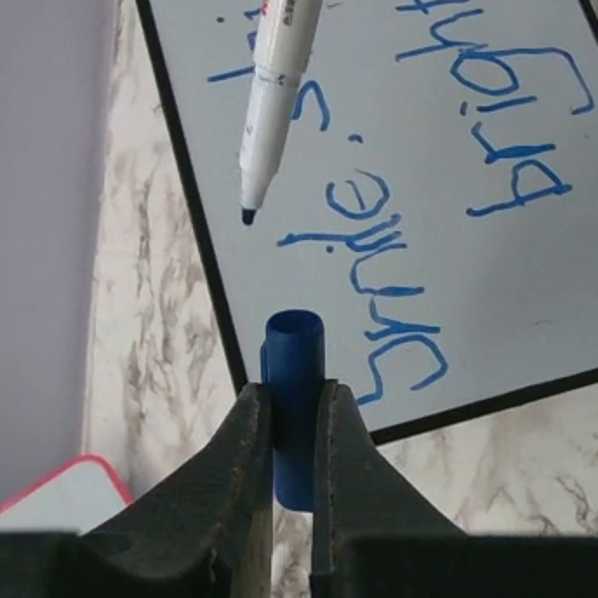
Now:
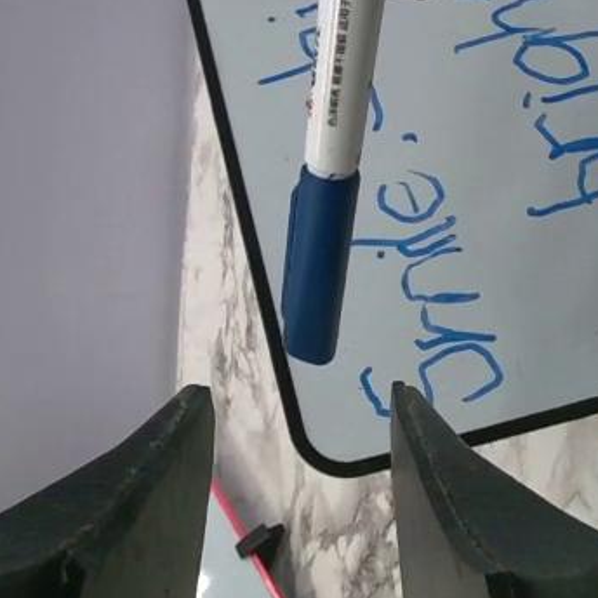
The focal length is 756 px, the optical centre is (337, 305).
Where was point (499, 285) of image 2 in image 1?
[443, 280]
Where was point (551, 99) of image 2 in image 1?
[486, 109]
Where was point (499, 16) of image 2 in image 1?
[437, 30]
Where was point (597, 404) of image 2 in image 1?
[534, 391]
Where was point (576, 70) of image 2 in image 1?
[507, 83]
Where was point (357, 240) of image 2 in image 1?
[306, 235]
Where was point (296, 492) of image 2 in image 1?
hidden
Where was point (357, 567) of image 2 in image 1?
[279, 577]
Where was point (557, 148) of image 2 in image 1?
[491, 154]
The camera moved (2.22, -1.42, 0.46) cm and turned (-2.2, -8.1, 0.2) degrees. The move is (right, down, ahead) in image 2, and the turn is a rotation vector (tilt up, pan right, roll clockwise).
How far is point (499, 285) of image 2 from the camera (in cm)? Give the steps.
Match in image 1: (443, 280)
Lens distortion: small
Without the rotation = (443, 280) rotated by (2.2, 8.1, -0.2) degrees = (555, 249)
Parallax in x = 555 − 499 = 56 px
Pixels from centre = 555 − 337 = 218 px
Depth = (focal length × move right − pixels from centre × move ahead) ÷ parallax = (756 × 2.22 − 218 × 0.46) ÷ 56 = (1678.32 − 100.28) ÷ 56 = 1578.04 ÷ 56 = 28.2 cm
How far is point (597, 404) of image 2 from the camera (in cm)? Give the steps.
Match in image 1: (534, 391)
Lens distortion: small
Without the rotation = (534, 391) rotated by (2.2, 8.1, -0.2) degrees = (653, 364)
Parallax in x = 653 − 597 = 56 px
Pixels from centre = 653 − 337 = 316 px
Depth = (focal length × move right − pixels from centre × move ahead) ÷ parallax = (756 × 2.22 − 316 × 0.46) ÷ 56 = (1678.32 − 145.36) ÷ 56 = 1532.96 ÷ 56 = 27.4 cm
